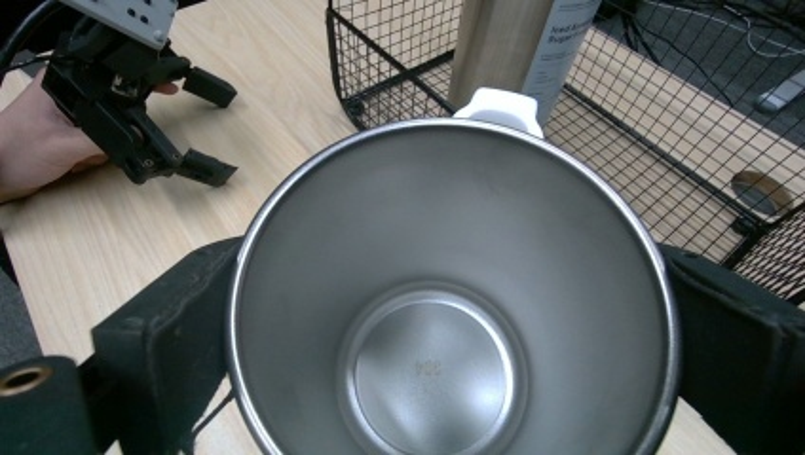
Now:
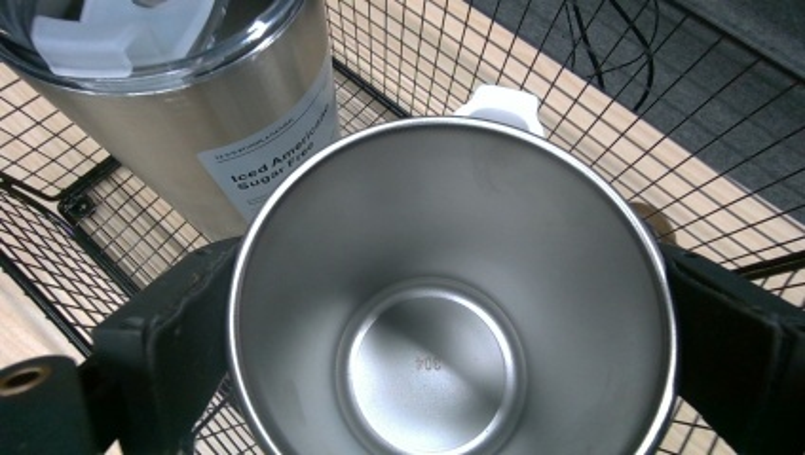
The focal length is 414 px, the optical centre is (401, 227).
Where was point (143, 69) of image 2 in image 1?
out of view
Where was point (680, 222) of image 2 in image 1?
[798, 193]
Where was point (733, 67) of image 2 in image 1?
out of view
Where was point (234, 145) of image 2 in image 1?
[571, 0]
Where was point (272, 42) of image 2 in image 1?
out of view
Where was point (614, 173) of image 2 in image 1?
[737, 150]
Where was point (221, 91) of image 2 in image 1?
out of view
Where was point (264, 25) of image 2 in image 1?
out of view
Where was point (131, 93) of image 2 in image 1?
out of view
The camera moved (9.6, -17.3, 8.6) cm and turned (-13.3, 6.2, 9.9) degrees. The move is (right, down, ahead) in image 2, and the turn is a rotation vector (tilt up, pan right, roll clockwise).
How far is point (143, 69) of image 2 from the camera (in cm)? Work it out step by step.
Match in image 1: out of view, so can't triangulate
Estimated depth ≈ 9.4 cm
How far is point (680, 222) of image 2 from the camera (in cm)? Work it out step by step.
Match in image 1: (798, 193)
Lens distortion: small
With the camera's turn undone = (798, 193) rotated by (13.3, -6.2, -9.9) degrees = (722, 37)
Shift in y = 37 - 222 = -185 px
Pixels from centre = 37 - 227 = -190 px
Depth = (focal length * move down - pixels from centre * move ahead) / shift = (414 * (-17.3) - (-190) * 8.6) / (-185) = (-7162.2 - (-1634)) / (-185) = -5528.2 / (-185) = 29.9 cm
